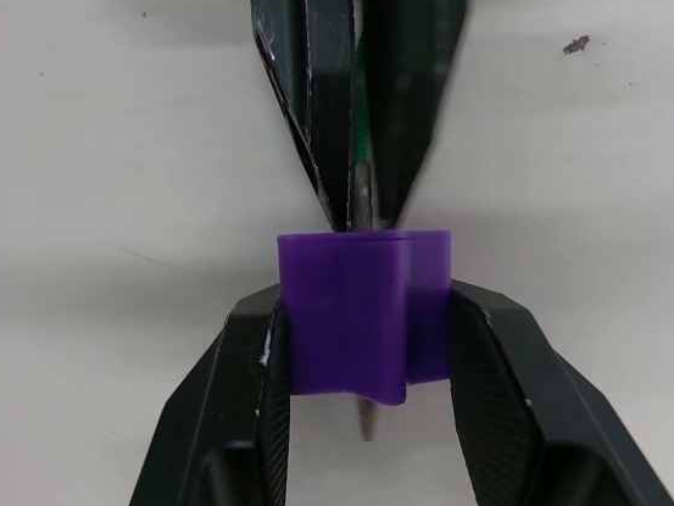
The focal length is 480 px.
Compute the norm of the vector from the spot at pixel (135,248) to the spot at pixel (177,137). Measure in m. 0.026 m.
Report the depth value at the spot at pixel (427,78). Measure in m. 0.081 m.
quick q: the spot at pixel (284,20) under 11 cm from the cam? Yes.
